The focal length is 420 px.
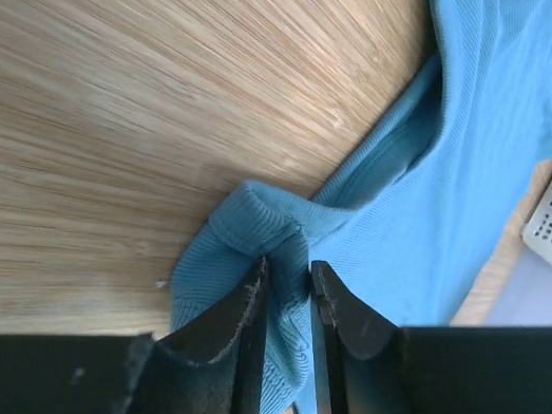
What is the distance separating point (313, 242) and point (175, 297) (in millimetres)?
65

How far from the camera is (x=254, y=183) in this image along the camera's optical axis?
0.503 feet

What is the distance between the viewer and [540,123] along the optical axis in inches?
16.11

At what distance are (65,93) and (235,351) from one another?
0.242 feet

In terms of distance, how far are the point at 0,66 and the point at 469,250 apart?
42.9 centimetres

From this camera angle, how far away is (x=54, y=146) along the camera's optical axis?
0.10m

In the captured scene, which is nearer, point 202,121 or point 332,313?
point 332,313

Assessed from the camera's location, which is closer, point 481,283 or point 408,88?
point 408,88

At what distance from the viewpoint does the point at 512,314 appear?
2.661 feet

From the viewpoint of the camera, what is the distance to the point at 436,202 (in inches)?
11.17

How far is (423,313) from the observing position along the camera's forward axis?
0.37 metres

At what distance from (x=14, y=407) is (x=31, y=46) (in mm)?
84

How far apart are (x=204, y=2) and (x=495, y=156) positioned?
321mm

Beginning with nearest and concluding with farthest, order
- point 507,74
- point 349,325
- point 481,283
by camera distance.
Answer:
point 349,325 < point 507,74 < point 481,283

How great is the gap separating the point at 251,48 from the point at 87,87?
0.05m

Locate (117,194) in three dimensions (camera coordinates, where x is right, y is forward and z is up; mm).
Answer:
(-45, 120, 3)

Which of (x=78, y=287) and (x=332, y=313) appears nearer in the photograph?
(x=332, y=313)

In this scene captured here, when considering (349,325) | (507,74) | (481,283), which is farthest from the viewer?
(481,283)

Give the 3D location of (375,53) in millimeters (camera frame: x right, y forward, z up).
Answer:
(43, 177, 66)

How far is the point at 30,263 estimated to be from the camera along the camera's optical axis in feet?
0.36

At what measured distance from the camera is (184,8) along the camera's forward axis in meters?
0.11

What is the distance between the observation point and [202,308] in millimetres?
145

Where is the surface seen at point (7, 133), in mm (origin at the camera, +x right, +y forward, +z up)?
(-59, 95, 16)
